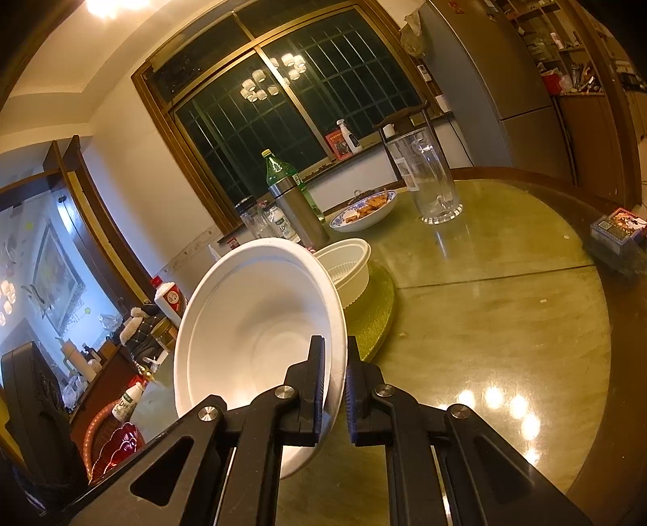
Query: For the spot at 455,100 and the spot at 388,217, which is farther from the camera?
Result: the spot at 455,100
Query: Is the spot at 418,200 located more distant from the camera compared to the spot at 441,340?
Result: yes
Query: Can you tell how far the spot at 307,395 is from the camera?
Result: 79 mm
Query: Check whether the distance from the camera to the spot at 185,118 is below 1000 mm.
Result: no
Query: In this photo, does the spot at 349,257 lie less than 210 mm from the point the shot was taken from?
Result: no
